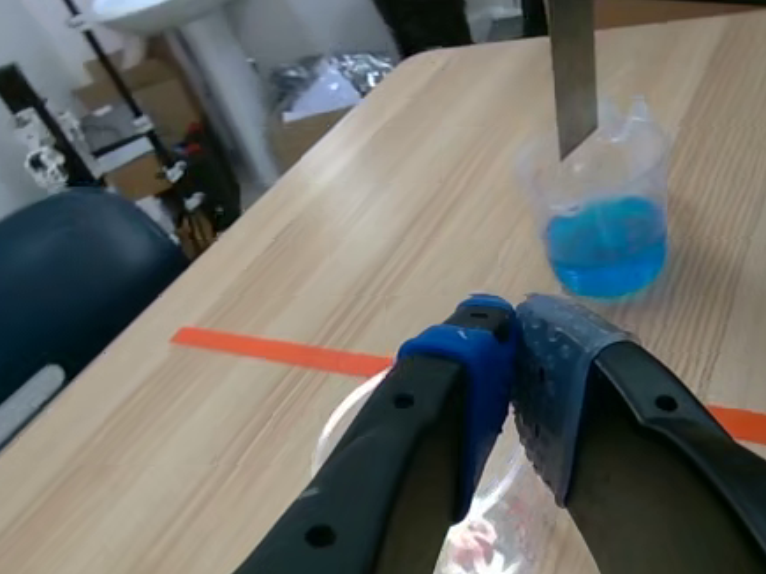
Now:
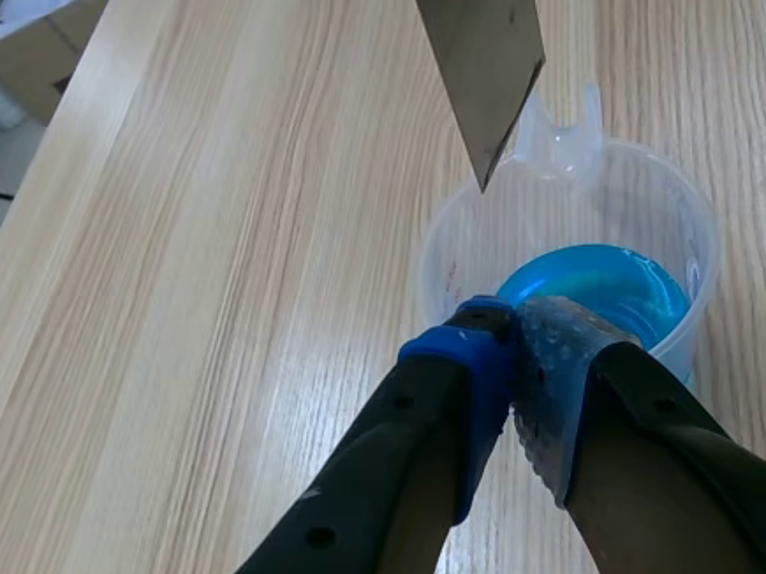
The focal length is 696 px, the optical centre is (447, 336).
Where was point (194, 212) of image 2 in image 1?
[405, 177]
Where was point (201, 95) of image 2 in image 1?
[430, 123]
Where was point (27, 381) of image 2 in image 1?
[278, 242]
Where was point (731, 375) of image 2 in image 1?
[688, 278]
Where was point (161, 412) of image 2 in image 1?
[352, 263]
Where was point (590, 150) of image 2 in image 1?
[625, 124]
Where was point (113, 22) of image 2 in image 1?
[388, 82]
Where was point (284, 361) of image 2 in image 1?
[432, 248]
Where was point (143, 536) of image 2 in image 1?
[322, 313]
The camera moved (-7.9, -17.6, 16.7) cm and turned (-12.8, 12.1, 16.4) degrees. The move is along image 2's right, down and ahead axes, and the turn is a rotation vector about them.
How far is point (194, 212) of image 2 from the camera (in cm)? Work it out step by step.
Match in image 1: (405, 177)
Lens distortion: small
With the camera's turn undone = (405, 177) rotated by (12.8, -12.1, -16.4) degrees = (171, 36)
Disparity in y = 36 − 212 = -176 px
Pixels from centre = 36 − 336 = -300 px
Depth = (focal length × move down − pixels from centre × move ahead) / disparity = (696 × (-17.6) − (-300) × 16.7) / (-176) = (-12249.6 − (-5010)) / (-176) = -7239.6 / (-176) = 41.1 cm
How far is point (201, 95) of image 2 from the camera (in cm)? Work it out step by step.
Match in image 1: (430, 123)
Lens distortion: small
With the camera's turn undone = (430, 123) rotated by (12.8, -12.1, -16.4) degrees = (178, -35)
Disparity in y = -35 − 95 = -130 px
Pixels from centre = -35 − 336 = -371 px
Depth = (focal length × move down − pixels from centre × move ahead) / disparity = (696 × (-17.6) − (-371) × 16.7) / (-130) = (-12249.6 − (-6195.7)) / (-130) = -6053.9 / (-130) = 46.6 cm
